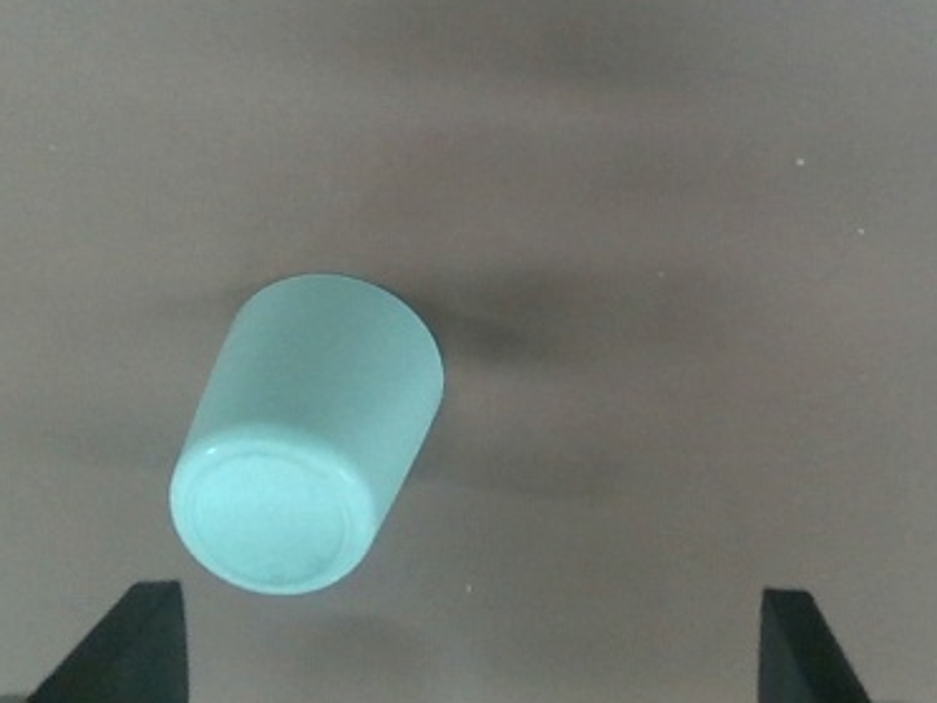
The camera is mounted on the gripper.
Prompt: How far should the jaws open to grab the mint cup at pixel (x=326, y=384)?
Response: 6.2cm.

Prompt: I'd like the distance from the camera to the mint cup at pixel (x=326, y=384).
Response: 27.6cm.

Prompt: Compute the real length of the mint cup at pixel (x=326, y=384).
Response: 10.0cm.

